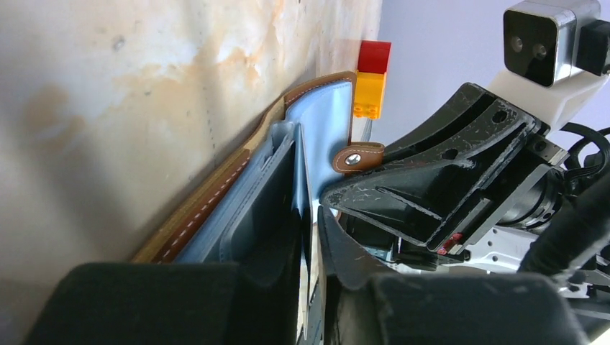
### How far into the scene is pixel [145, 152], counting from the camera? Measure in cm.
It's 6 centimetres away.

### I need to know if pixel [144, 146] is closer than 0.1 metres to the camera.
yes

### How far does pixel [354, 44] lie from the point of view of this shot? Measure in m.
It's about 0.29 metres away.

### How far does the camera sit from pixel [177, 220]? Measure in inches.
Its depth is about 3 inches.

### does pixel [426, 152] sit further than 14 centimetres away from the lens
yes

